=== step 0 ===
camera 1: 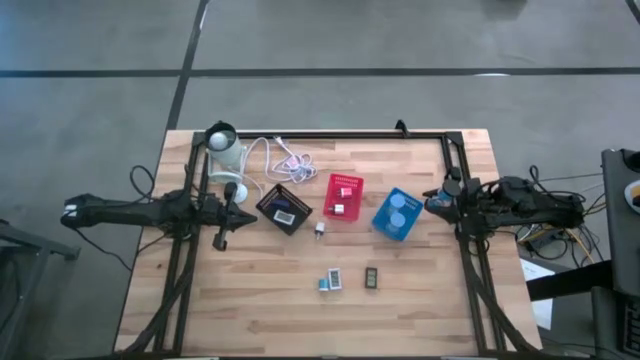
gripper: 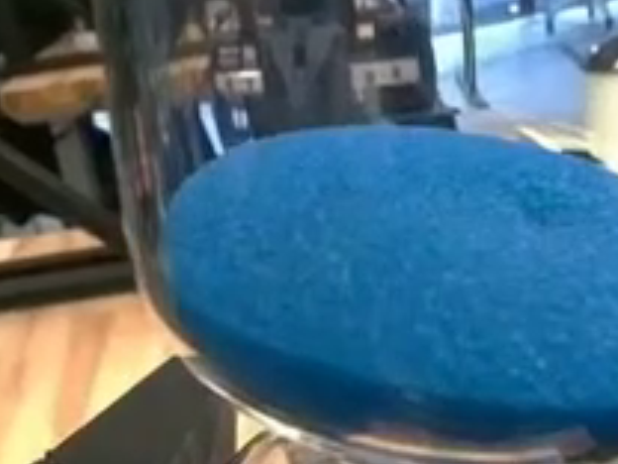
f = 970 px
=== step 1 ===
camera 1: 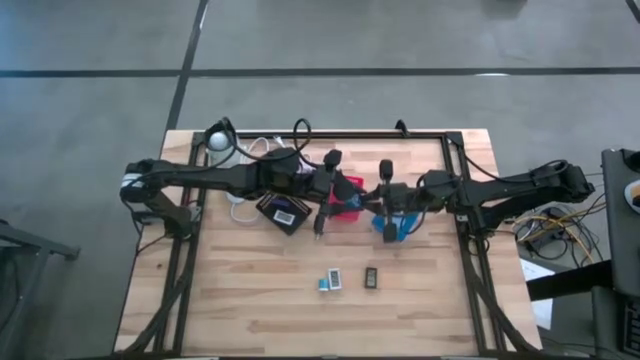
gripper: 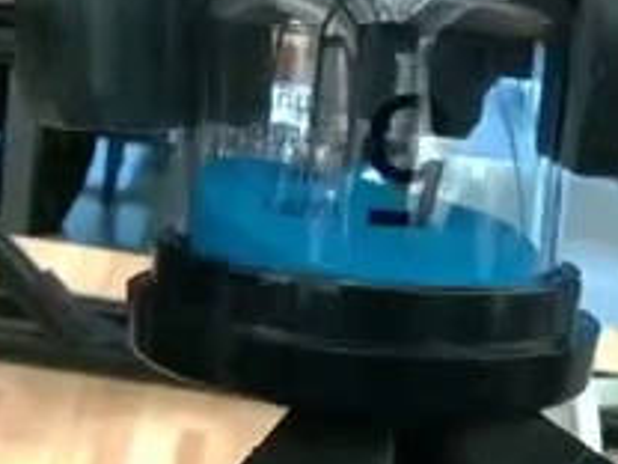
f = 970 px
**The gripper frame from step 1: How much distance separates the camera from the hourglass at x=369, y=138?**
Around 8.6 centimeters.

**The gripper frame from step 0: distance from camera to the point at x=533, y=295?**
Around 6.3 centimeters.

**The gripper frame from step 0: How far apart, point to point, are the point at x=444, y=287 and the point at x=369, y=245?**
The distance is about 0.6 centimeters.

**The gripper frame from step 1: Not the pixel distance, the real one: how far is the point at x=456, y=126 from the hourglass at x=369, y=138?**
That's roughly 0.8 centimeters.

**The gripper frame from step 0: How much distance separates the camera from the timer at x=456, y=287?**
Roughly 6.3 centimeters.

